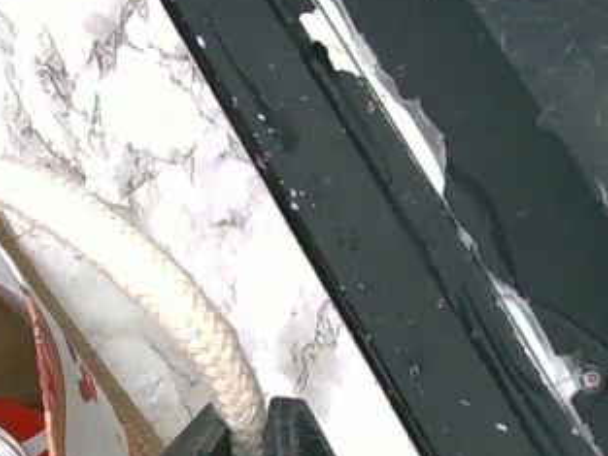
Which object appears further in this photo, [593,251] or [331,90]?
[331,90]

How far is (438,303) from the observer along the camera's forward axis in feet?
1.117

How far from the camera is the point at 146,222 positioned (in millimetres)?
350

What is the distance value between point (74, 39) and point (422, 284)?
202 millimetres

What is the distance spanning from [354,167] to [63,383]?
200 mm

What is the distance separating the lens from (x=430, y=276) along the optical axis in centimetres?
34.4

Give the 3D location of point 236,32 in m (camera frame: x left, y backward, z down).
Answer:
(0.032, -0.375, -0.092)

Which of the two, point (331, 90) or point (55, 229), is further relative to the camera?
point (331, 90)

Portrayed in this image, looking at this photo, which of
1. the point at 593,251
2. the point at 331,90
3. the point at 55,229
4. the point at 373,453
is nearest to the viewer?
the point at 55,229

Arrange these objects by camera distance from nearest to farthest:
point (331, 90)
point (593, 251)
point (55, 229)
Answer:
point (55, 229) → point (593, 251) → point (331, 90)

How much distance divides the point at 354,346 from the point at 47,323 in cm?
17.0

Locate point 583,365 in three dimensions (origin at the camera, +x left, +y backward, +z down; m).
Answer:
(-0.122, -0.330, 0.060)

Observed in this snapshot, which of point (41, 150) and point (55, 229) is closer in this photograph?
point (55, 229)

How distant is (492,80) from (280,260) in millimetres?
130

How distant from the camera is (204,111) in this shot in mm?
364

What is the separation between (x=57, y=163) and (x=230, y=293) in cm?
10.2

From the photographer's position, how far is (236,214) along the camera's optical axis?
1.151ft

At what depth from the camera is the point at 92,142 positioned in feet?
1.183

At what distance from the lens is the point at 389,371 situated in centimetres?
33.3

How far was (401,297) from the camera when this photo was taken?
341mm

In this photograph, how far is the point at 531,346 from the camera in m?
0.332

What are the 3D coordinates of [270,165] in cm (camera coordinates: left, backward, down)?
(1.5, -35.8, -2.8)

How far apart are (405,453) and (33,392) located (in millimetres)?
164
